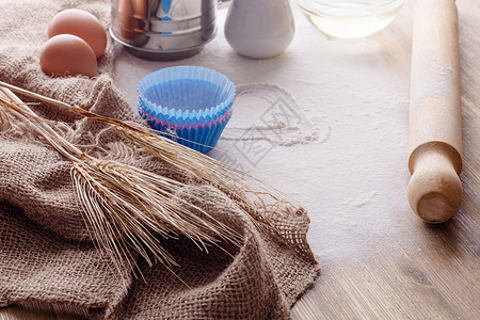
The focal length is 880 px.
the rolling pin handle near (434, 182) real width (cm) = 3.8
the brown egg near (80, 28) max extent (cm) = 4.9
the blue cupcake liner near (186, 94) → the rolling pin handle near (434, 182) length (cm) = 21.9
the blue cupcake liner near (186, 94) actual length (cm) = 7.9
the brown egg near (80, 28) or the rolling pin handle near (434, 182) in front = rolling pin handle
